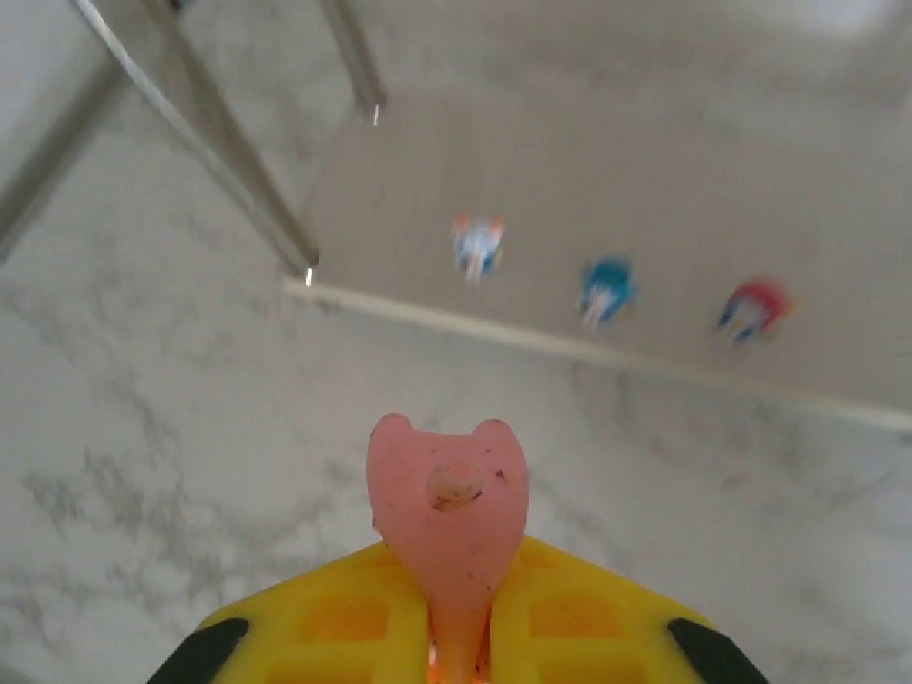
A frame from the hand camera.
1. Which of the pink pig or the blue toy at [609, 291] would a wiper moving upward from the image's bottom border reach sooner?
The pink pig.
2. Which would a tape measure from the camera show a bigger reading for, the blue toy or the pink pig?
The blue toy.
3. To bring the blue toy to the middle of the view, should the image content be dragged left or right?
Left.
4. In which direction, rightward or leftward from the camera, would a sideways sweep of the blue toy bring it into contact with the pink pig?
Leftward.
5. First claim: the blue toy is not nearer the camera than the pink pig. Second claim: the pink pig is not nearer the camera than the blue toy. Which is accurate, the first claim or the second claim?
The first claim.
